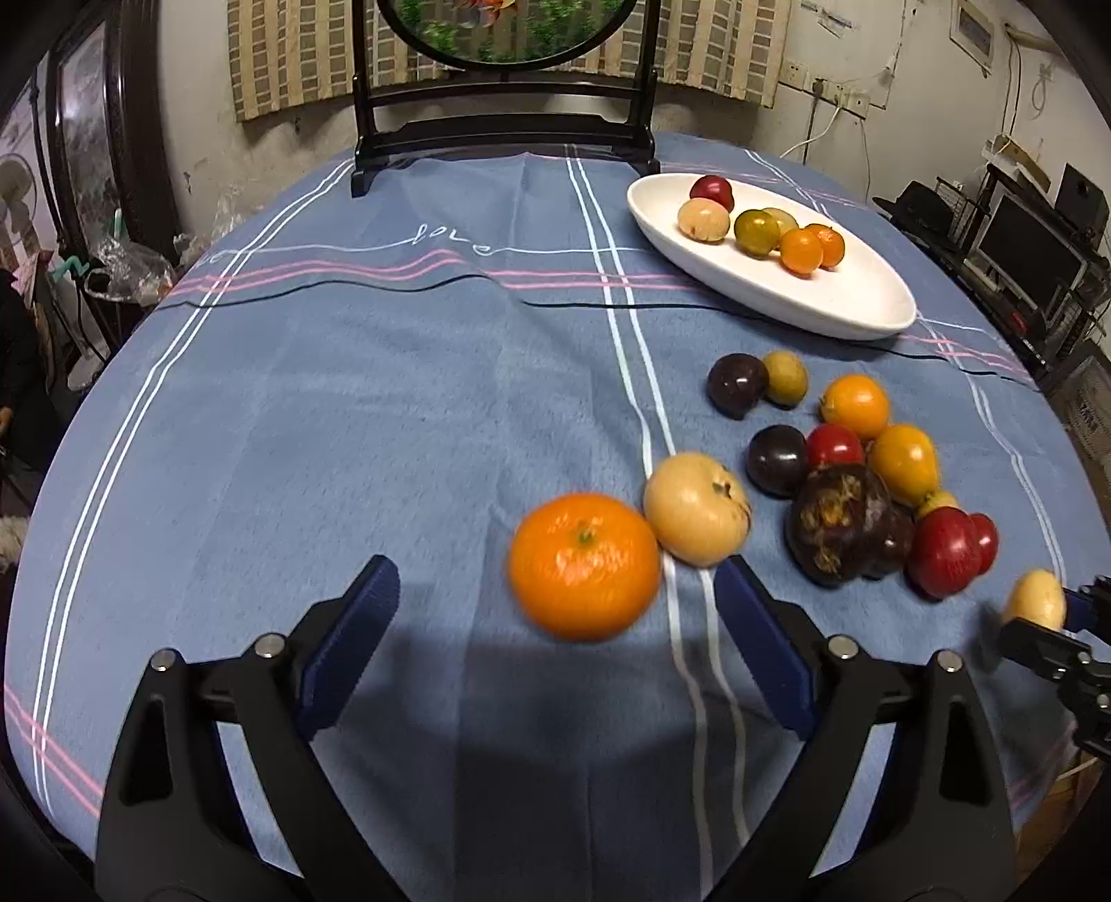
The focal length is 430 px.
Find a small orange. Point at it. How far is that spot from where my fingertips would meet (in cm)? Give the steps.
Where the fingertips would meet: at (553, 551), depth ≈ 13.1 cm
Small orange: at (584, 556), depth ≈ 11.0 cm
Ahead = object depth - fingertip depth = 11.0 - 13.1 = -2.1 cm
Right of the fingertips ≈ 0.8 cm
Down from the fingertips ≈ -0.4 cm
Straight-line distance = sqrt(ahead^2 + right^2 + down^2) = sqrt((-2.1)^2 + 0.8^2 + (-0.4)^2) = 2.3 cm
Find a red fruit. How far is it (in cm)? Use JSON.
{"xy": [712, 186], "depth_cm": 31.3}
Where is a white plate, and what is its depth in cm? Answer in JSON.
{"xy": [862, 299], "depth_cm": 27.6}
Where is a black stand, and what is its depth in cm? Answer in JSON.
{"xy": [630, 142], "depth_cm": 43.4}
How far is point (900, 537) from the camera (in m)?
0.129
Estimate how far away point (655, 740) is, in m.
0.103
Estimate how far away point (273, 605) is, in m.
0.122
